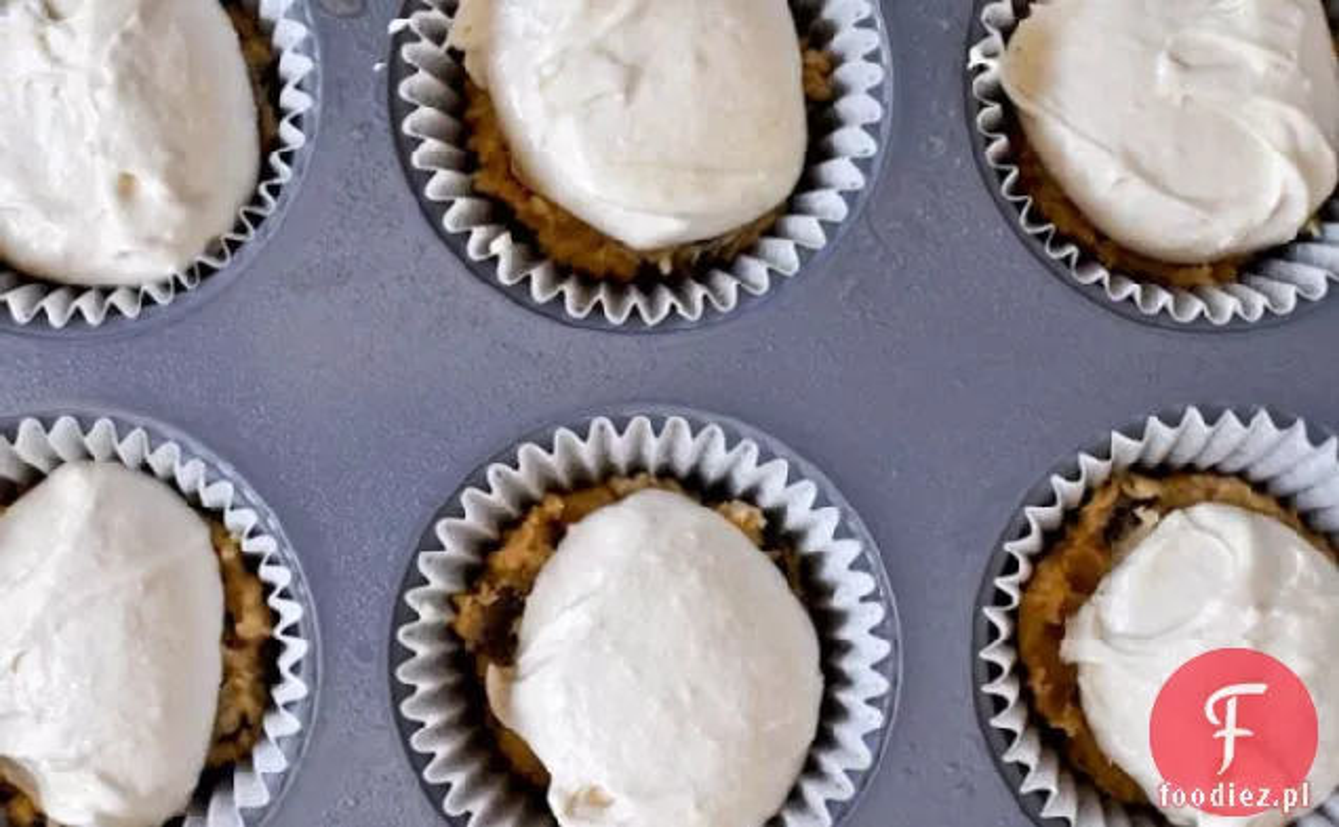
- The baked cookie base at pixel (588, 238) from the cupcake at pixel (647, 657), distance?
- 2.4 inches
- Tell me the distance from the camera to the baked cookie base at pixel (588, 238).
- 12.4 inches
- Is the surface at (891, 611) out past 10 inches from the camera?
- yes
